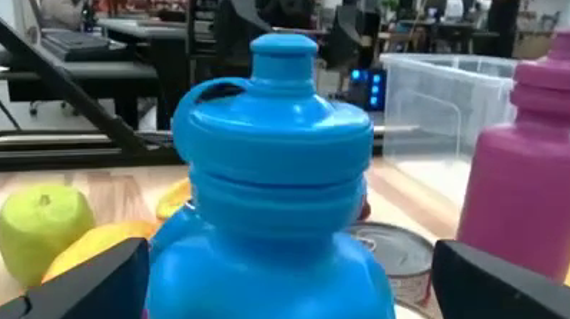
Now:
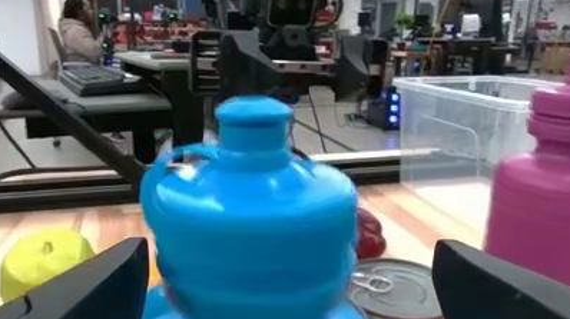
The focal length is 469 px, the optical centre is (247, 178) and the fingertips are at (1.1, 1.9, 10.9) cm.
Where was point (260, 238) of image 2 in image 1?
[287, 152]
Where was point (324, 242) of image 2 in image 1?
[342, 160]
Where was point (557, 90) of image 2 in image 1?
[540, 63]
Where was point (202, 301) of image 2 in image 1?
[232, 209]
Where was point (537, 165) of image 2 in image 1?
[517, 133]
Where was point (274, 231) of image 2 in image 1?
[300, 146]
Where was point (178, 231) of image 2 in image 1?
[213, 144]
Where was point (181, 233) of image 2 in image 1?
[216, 146]
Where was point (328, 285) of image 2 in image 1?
[345, 200]
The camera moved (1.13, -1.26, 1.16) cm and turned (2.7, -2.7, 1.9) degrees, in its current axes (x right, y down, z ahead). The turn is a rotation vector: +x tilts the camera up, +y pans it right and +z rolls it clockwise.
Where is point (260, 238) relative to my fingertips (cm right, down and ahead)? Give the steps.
In image 1: (287, 152)
Lens distortion: small
With the camera's turn undone = (287, 152) rotated by (-2.7, 2.7, -1.9) degrees = (309, 172)
Shift in y = 172 - 238 = -66 px
Pixels from centre = 172 - 178 = -6 px
Depth = (focal length · move down - pixels from centre · move ahead) / shift = (469 · (-1.26) - (-6) · 1.16) / (-66) = (-590.94 - (-6.96)) / (-66) = -583.98 / (-66) = 8.8 cm
Right of the camera = (x - centre x) · depth / focal length = (260 - 247) · 8.8 / 469 = 0.2 cm
Down from the camera = (y - centre y) · depth / focal length = (238 - 178) · 8.8 / 469 = 1.1 cm
From the fingertips = (right, down, depth) - fingertips = (0.2, 1.1, 8.8) - (1.1, 1.9, 10.9) = (-0.9, -0.8, -2.1) cm
Between the fingers? maybe
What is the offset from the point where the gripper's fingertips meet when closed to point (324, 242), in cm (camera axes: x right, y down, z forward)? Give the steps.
In image 1: (342, 160)
Lens distortion: small
With the camera's turn undone = (342, 160) rotated by (-2.7, 2.7, -1.9) degrees = (365, 178)
Shift in y = 178 - 242 = -64 px
Pixels from centre = 178 - 178 = 0 px
Depth = (focal length · move down - pixels from centre · move ahead) / shift = (469 · (-1.26) - 0 · 1.16) / (-64) = (-590.94 - 0) / (-64) = -590.94 / (-64) = 9.2 cm
Right of the camera = (x - centre x) · depth / focal length = (324 - 247) · 9.2 / 469 = 1.5 cm
Down from the camera = (y - centre y) · depth / focal length = (242 - 178) · 9.2 / 469 = 1.3 cm
From the fingertips = (right, down, depth) - fingertips = (1.5, 1.3, 9.2) - (1.1, 1.9, 10.9) = (0.4, -0.6, -1.7) cm
Between the fingers? maybe
